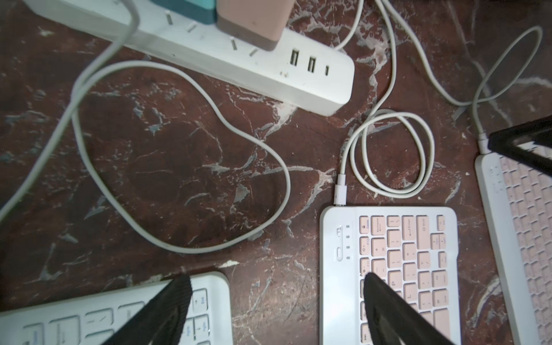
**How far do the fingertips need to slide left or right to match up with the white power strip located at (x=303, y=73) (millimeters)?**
Right: 21 millimeters

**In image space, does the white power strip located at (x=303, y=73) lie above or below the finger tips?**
Above

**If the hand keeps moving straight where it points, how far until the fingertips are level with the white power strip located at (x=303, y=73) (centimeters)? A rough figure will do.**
10 centimeters

